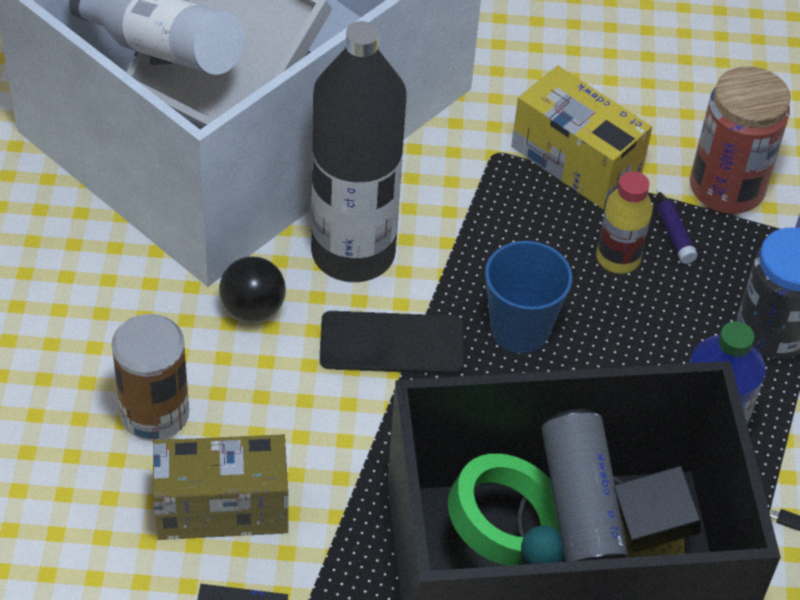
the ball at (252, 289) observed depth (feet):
6
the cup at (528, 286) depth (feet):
6
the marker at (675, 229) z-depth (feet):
6
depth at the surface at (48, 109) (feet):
6
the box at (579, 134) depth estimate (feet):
6
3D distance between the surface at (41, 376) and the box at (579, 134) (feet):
2
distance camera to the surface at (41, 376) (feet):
6
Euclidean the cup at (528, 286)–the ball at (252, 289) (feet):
1
